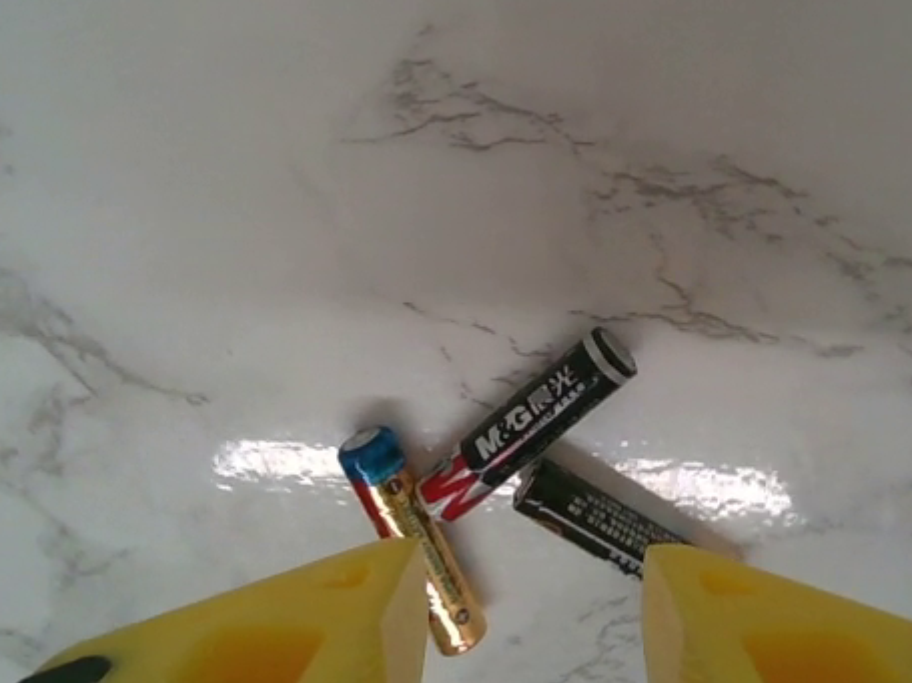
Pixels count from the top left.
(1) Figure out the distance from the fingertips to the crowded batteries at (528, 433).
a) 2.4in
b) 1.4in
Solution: b
